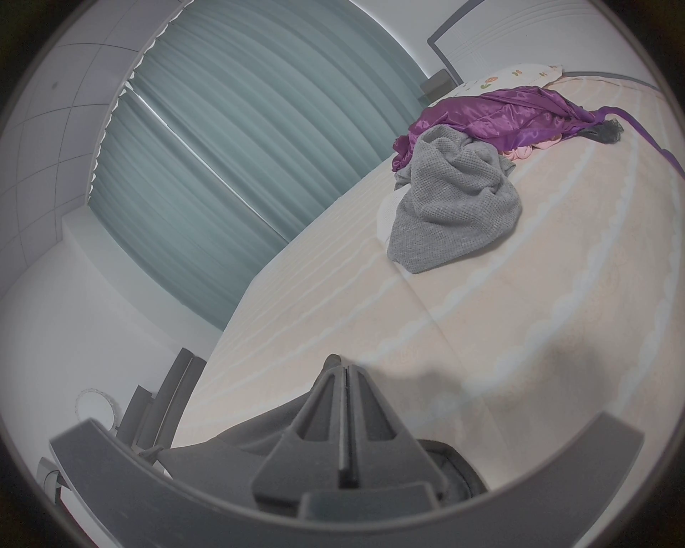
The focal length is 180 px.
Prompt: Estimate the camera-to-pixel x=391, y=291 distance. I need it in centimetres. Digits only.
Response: 22.8

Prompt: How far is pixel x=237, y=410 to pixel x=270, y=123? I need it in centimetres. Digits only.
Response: 157.4

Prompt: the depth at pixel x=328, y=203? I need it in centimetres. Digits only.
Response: 138.6

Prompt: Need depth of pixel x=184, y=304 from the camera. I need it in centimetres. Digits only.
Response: 192.3

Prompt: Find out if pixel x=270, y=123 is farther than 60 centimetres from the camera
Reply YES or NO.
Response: YES

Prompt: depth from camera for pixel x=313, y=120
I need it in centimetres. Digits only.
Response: 107.0

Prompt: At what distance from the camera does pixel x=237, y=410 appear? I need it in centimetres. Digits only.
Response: 27.9

